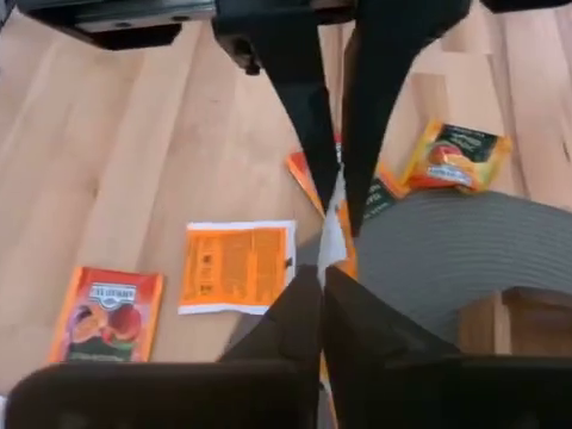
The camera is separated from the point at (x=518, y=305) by 8.1 inches.
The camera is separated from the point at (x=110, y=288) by 10.2 inches.
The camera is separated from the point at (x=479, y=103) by 13.0 inches.
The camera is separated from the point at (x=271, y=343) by 2.5 inches.
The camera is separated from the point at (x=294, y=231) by 10.9 inches.
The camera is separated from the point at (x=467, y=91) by 13.2 inches.
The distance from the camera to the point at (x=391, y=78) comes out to 4.6 inches.
